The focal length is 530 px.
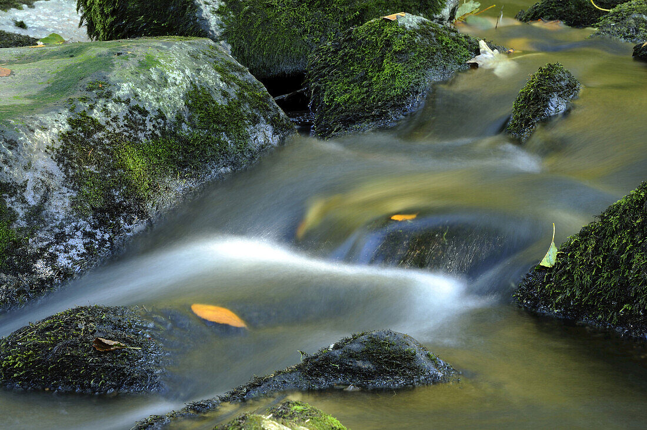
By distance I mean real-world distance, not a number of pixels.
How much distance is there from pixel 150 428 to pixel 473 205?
2.68 m

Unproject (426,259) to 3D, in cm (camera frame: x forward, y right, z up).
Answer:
(354, 69, -30)

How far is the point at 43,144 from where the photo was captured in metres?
3.71

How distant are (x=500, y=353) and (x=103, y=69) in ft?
12.2

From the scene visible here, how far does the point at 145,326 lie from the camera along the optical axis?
9.70 ft

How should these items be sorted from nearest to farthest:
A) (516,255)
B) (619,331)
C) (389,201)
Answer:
(619,331) < (516,255) < (389,201)

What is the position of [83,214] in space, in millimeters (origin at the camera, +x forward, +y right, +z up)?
(3803, -1739, 2)

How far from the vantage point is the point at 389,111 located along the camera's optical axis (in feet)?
18.6

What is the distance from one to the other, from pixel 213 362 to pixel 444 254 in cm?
166

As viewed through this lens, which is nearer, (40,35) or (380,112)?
(380,112)

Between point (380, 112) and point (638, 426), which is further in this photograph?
point (380, 112)

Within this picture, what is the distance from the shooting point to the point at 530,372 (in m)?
2.40

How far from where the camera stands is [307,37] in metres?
6.31

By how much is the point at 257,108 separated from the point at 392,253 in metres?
2.26

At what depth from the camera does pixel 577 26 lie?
8.25m

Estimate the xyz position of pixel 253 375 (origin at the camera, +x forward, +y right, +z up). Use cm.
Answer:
(266, -36, -81)

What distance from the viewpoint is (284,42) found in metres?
6.28

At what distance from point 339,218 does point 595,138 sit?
2.51 meters

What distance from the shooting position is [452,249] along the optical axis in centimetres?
353

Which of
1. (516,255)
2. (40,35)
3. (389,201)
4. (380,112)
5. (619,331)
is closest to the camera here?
(619,331)

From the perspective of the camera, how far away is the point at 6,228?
3500 millimetres

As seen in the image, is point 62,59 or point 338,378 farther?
point 62,59

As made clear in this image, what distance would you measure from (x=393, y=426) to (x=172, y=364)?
1.33 m
